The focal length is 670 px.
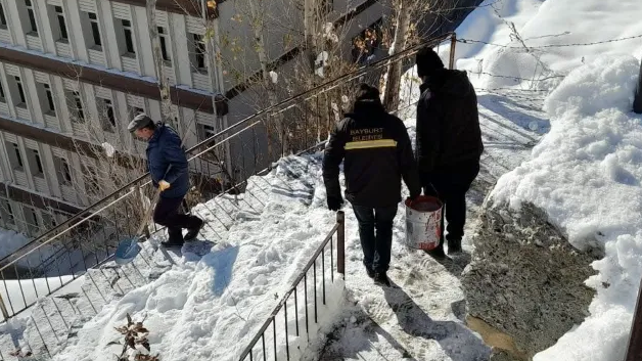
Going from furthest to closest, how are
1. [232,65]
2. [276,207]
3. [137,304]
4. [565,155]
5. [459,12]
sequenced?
[459,12]
[232,65]
[276,207]
[137,304]
[565,155]

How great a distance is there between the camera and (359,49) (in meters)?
23.6

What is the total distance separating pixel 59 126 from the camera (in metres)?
24.2

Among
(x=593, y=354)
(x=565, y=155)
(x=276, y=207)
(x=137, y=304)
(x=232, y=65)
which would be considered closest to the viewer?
(x=593, y=354)

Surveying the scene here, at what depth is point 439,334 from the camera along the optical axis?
6.01m

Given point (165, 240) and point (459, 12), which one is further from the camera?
point (459, 12)

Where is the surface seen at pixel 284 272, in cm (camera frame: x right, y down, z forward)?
(-38, 96, 708)

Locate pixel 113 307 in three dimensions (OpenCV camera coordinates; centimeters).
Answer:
(-221, 136, 734)

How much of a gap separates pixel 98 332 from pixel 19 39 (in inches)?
755

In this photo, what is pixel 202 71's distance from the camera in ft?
67.1

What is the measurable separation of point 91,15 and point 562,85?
19.2 m

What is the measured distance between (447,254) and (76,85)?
18.9m

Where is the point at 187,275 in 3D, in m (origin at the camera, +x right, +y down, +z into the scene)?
(-1.46, 1.05, 7.48)

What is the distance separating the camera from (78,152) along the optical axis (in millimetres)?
23528

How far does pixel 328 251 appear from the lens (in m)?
7.19

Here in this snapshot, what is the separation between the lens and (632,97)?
5348mm

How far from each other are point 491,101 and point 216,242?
4.47m

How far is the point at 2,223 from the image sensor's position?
88.3 ft

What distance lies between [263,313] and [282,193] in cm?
262

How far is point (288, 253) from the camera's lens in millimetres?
7400

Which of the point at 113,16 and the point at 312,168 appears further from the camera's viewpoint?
the point at 113,16

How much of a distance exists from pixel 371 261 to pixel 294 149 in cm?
755

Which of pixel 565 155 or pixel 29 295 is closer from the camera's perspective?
pixel 565 155
